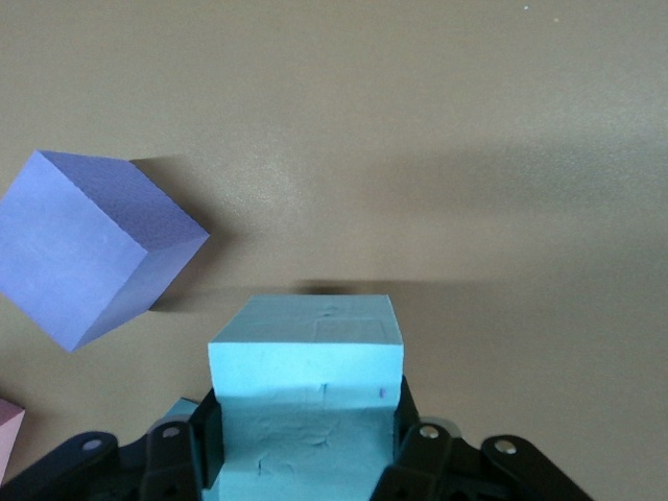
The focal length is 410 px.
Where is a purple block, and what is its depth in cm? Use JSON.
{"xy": [90, 246], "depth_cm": 16.3}
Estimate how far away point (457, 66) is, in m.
0.190
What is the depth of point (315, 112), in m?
0.201
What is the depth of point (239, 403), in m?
0.131
